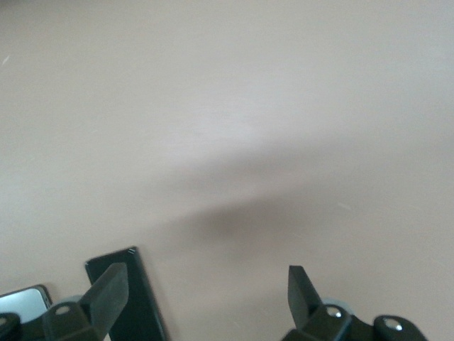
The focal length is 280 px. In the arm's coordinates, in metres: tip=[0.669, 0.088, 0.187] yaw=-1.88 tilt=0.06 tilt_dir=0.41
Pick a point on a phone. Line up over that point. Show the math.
Phone: pixel (29, 302)
Spot straight below the gripper: (225, 208)
Offset right in the image ≈ -0.263 m
Offset up in the image ≈ -0.123 m
Image right, in the arm's axes = (cos(yaw), sin(yaw)) = (cos(-1.88), sin(-1.88)) = (-0.304, -0.953)
Image up, in the arm's axes = (-sin(yaw), cos(yaw)) = (0.953, -0.304)
Move = offset right · image right + offset up · image up = -0.263 · (-0.304, -0.953) + (-0.123) · (0.953, -0.304) = (-0.037, 0.288) m
New position = tip + move = (0.669, 0.088) + (-0.037, 0.288) = (0.632, 0.376) m
Length of the move = √((-0.037)² + 0.288²) = 0.290 m
Lined up before the move (within 0.02 m)? 0.290 ≥ 0.02, so no
